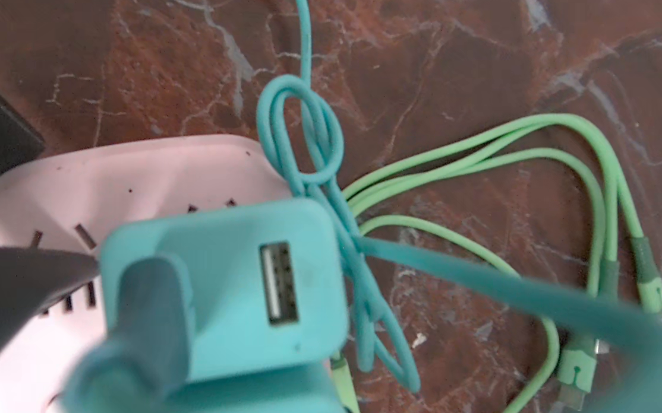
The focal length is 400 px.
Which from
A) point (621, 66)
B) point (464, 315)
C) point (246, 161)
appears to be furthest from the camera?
point (621, 66)

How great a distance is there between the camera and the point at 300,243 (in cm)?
6.8

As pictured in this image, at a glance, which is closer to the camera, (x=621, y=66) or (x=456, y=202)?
(x=456, y=202)

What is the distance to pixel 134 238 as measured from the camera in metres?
0.06

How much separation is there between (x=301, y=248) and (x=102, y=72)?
10.4cm

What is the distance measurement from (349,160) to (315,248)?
0.316 feet

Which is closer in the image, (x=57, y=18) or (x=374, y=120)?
(x=57, y=18)

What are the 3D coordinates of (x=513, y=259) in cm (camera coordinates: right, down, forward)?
(7.2, 2.0, 19.3)

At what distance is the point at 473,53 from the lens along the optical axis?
0.18 meters

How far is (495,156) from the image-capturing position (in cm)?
18.6

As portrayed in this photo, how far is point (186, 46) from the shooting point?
0.441ft

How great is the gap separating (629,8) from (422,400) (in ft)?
0.60

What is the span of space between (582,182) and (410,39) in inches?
3.82

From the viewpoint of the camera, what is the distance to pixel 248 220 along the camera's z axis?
0.07 m

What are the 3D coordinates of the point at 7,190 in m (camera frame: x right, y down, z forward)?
(-0.085, -0.004, 0.089)

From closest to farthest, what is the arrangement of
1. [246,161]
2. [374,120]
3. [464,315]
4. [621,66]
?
[246,161] < [374,120] < [464,315] < [621,66]

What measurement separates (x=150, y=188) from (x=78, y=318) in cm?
3.9

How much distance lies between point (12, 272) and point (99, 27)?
10.2cm

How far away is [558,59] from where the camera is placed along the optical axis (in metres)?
0.20

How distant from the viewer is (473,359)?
188mm

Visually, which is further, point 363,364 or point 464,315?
point 464,315

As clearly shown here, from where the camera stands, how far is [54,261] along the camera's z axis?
6.9cm

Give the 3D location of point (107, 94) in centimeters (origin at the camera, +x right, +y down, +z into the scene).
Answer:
(-7.7, -3.6, 12.4)
